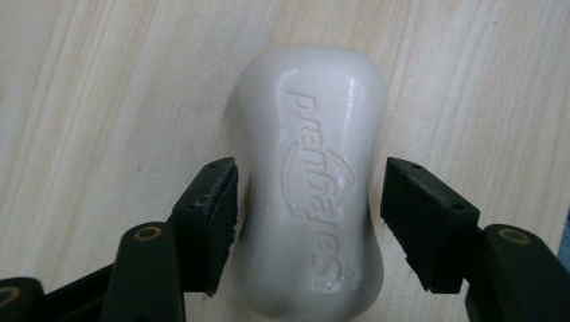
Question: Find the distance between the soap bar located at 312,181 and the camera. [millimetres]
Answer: 90 mm

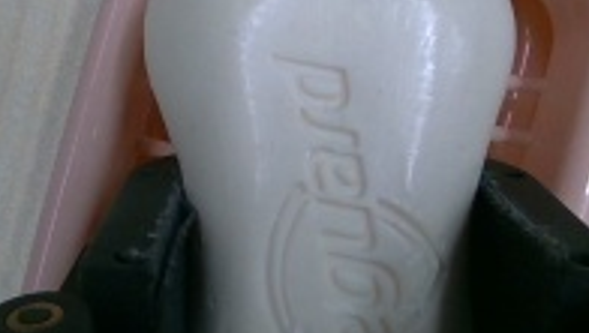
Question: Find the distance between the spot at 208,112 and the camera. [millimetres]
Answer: 76 mm

